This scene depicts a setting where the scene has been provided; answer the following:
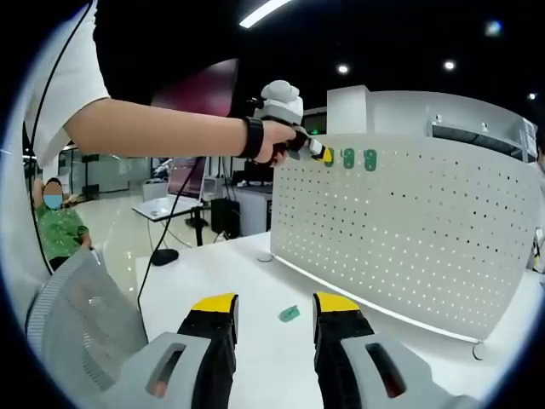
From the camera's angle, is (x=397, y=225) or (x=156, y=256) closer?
(x=397, y=225)

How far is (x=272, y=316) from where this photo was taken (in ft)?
1.04

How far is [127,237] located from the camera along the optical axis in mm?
2224

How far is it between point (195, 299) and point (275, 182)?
0.39 meters

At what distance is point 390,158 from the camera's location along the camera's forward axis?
0.933 ft

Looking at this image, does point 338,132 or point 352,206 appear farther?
point 338,132

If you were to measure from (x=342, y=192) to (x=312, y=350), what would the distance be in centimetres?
32.4

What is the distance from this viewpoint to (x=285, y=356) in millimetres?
220

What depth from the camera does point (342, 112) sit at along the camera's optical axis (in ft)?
7.91

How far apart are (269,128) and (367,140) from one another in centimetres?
21.2

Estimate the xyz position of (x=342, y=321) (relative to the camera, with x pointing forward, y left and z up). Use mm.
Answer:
(70, -32, -53)

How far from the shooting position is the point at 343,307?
3.25 inches

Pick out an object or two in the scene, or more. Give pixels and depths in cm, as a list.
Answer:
- white table (221, 281): 42.2 cm

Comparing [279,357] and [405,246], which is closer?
[279,357]

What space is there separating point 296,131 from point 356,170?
158 millimetres

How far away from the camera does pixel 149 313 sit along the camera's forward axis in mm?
258

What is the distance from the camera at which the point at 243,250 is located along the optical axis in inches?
24.31

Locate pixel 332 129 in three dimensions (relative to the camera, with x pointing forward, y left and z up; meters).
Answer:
(2.594, -0.918, 1.301)
